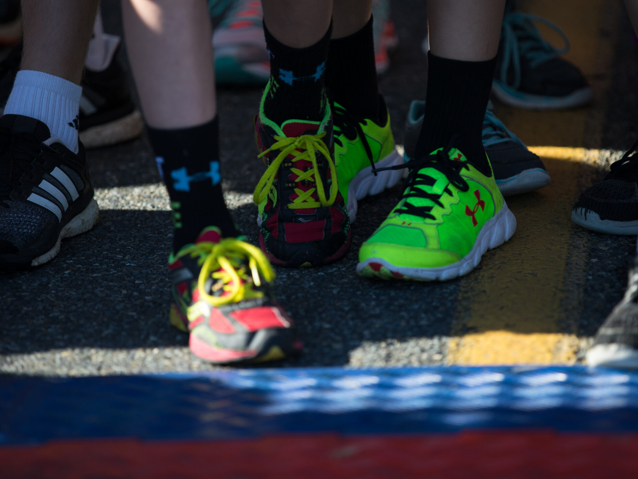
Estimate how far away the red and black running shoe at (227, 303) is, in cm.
518.9
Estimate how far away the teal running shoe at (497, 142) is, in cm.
550.4
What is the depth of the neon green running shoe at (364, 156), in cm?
549.7
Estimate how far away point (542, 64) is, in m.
5.82
